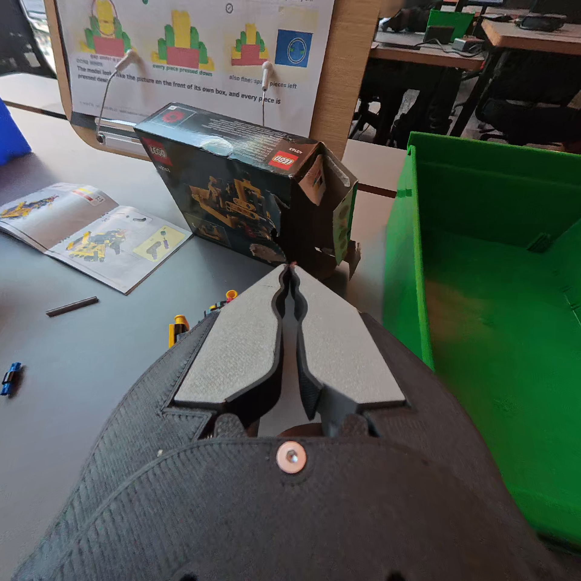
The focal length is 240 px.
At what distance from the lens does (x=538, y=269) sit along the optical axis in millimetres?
277

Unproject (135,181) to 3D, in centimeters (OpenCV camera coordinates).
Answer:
(-22.8, -16.1, 35.9)

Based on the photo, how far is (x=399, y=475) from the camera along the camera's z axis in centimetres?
4.7

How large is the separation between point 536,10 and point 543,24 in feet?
1.538

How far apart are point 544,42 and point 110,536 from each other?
1.680m

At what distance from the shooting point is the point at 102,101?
0.899 feet

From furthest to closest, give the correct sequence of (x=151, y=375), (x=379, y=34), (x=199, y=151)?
(x=379, y=34) > (x=199, y=151) > (x=151, y=375)

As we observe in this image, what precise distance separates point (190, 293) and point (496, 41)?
1.586 m

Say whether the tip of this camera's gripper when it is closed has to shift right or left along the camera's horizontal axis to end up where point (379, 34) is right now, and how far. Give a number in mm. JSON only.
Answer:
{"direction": "right", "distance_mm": 487}

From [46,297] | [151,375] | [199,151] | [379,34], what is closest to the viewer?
[151,375]

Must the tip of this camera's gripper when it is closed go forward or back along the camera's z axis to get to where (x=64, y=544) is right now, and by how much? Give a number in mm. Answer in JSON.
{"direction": "back", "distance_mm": 111}

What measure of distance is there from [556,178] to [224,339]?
35.2 cm

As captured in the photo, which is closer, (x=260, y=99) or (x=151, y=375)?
(x=151, y=375)

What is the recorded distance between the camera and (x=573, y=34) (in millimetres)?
1040

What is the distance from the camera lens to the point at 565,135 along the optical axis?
1367 mm

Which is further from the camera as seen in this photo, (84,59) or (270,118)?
(84,59)

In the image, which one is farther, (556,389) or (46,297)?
(46,297)

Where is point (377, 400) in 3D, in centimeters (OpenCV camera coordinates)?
(2.3, 2.9, 6.5)

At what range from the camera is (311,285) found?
11.3 centimetres

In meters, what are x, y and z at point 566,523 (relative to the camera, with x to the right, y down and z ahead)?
(0.124, 0.105, 0.110)

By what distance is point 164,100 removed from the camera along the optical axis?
0.851 feet

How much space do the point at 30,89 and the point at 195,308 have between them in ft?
2.622

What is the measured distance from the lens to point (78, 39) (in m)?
0.257

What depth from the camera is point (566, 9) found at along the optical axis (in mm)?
1311

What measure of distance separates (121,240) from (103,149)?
127 mm

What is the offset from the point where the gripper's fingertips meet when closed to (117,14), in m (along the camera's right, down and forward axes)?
(-0.170, -0.257, 0.087)

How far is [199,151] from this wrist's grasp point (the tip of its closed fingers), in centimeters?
10.9
